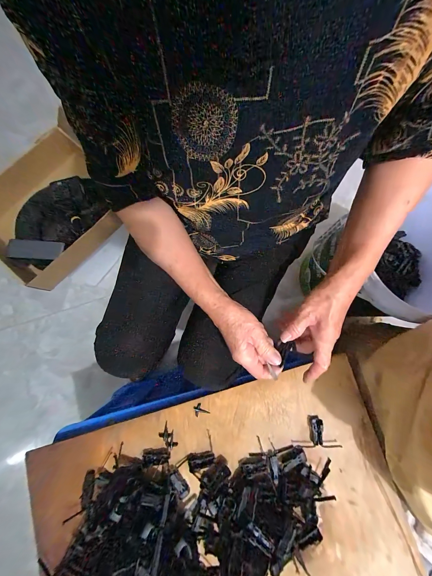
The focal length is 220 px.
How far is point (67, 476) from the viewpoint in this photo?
393mm

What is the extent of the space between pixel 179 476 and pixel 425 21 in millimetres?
611

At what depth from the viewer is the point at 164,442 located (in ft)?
1.335

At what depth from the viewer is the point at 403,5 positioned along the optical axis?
0.454 ft

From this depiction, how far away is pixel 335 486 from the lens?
398 millimetres

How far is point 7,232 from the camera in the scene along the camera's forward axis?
0.543 meters

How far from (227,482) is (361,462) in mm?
254

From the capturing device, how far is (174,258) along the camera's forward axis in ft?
1.064

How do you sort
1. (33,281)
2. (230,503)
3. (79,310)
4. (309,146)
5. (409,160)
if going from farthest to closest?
(79,310), (33,281), (230,503), (409,160), (309,146)

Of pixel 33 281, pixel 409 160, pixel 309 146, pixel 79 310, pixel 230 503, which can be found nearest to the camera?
pixel 309 146

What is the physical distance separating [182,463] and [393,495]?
389 millimetres

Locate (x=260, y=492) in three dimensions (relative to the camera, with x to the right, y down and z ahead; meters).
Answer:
(0.077, 0.359, 0.378)

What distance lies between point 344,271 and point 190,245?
21.8 centimetres

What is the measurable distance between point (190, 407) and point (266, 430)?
15.2 centimetres

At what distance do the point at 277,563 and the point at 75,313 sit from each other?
2.647 feet

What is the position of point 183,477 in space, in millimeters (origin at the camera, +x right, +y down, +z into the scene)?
(-58, 345, 394)

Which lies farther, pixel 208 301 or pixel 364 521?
pixel 364 521

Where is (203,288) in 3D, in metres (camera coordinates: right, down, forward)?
(-0.017, 0.000, 0.312)

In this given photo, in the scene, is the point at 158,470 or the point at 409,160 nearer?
the point at 409,160

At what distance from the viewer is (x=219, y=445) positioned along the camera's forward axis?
40.9 cm

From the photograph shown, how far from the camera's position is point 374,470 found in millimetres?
405

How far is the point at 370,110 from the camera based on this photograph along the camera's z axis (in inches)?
7.64

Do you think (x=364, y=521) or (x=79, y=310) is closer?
(x=364, y=521)
